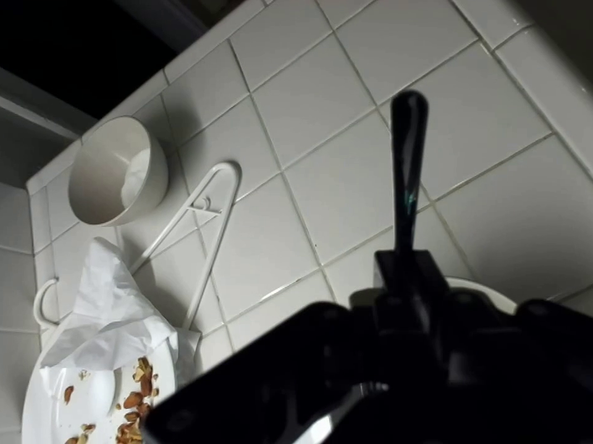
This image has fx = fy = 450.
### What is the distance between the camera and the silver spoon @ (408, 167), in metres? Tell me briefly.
The silver spoon @ (408, 167) sits 0.161 m from the camera.

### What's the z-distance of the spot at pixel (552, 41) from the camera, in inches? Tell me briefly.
The distance between the lens and the spot at pixel (552, 41) is 13.9 in.

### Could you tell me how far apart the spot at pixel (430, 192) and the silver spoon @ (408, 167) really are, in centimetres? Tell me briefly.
Between the spot at pixel (430, 192) and the silver spoon @ (408, 167), the distance is 21.9 cm.

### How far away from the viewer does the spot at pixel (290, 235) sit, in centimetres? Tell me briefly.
The distance between the lens and the spot at pixel (290, 235) is 42.7 cm.

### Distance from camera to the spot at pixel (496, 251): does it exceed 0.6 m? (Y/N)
N

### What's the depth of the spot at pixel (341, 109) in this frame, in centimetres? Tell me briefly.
The spot at pixel (341, 109) has a depth from the camera of 43.7 cm.

